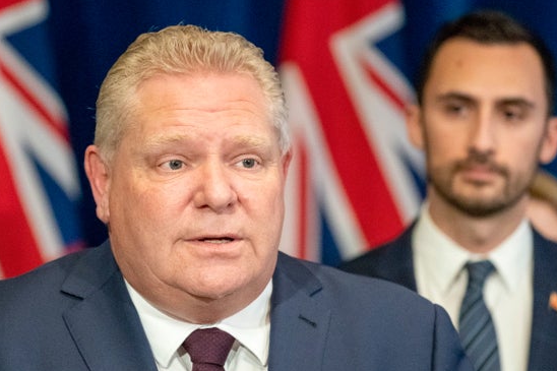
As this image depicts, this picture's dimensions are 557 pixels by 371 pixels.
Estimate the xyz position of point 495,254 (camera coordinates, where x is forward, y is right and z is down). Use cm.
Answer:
(623, 55, 18)

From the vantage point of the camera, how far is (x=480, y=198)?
615cm

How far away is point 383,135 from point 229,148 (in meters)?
3.50

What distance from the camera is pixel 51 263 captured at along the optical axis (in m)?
4.47

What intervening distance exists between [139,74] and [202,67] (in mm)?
108

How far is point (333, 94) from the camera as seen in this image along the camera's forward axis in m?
7.49

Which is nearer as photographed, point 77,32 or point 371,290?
point 371,290

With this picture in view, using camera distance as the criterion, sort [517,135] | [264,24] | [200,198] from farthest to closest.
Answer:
[264,24] → [517,135] → [200,198]

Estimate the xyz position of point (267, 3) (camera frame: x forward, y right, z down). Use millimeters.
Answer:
(7414, -32, -552)

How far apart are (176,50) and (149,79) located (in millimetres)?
70

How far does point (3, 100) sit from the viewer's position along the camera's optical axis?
6.72m

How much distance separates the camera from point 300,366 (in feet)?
13.8

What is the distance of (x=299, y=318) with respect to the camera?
14.3 ft

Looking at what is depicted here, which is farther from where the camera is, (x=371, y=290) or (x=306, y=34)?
(x=306, y=34)

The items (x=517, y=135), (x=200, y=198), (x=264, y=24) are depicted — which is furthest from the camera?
(x=264, y=24)

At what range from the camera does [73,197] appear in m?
6.86

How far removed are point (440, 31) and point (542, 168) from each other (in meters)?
1.38

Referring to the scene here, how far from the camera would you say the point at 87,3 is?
6814mm

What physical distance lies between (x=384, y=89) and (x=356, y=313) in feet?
10.2

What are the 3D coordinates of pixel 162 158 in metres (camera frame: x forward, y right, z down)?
(4.08, -0.19, -0.05)

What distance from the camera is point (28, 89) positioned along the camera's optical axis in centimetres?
675

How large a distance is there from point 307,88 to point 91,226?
829mm

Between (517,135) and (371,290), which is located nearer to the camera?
(371,290)
